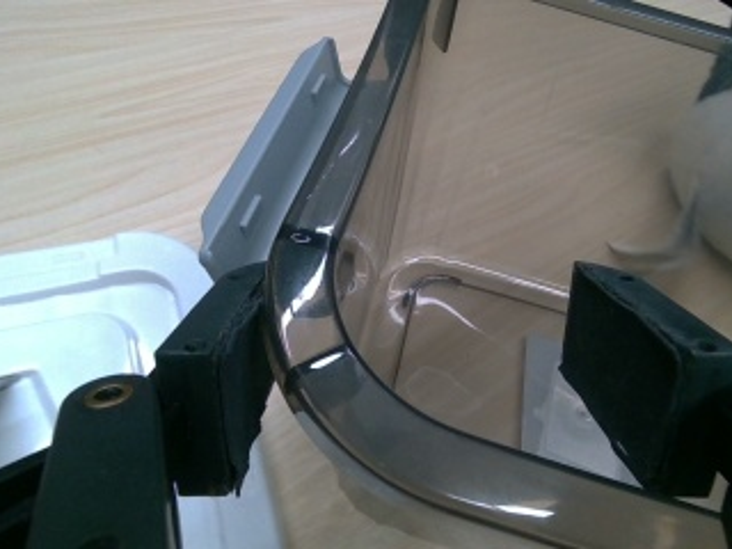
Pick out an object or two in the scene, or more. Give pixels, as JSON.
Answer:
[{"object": "grey latch", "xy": [277, 172]}]

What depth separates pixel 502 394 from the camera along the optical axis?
214 millimetres

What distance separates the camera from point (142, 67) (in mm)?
307

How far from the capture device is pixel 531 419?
0.207m

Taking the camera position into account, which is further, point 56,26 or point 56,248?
point 56,26

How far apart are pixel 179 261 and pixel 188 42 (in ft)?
0.614

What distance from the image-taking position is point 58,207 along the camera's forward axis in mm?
239

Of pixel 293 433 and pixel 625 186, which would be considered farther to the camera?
pixel 625 186

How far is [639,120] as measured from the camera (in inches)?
8.01

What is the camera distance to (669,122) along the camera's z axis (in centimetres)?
20.1

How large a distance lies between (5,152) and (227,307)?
0.800 ft

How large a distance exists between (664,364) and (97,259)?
214mm

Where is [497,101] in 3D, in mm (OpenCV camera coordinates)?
(56, -73, 208)

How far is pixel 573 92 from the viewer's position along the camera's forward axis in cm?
20.2

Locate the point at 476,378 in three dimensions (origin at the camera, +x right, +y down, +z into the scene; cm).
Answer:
(4.9, 4.6, 21.7)

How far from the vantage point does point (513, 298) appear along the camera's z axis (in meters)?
0.243

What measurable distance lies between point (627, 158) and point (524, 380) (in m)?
0.109

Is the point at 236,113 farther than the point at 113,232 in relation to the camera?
Yes
